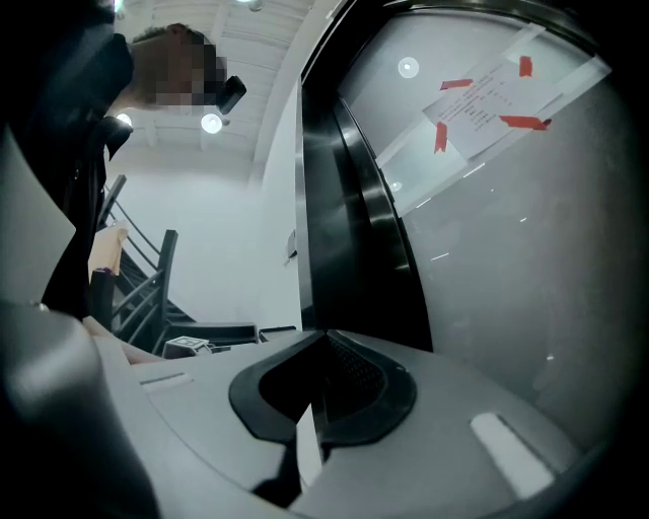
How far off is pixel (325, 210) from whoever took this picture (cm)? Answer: 39.5 cm
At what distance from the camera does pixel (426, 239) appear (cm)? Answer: 32.2 cm
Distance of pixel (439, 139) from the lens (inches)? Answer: 10.6 in
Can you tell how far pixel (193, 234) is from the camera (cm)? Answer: 278.8 cm
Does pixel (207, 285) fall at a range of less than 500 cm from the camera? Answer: Yep
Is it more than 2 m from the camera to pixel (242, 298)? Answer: Yep
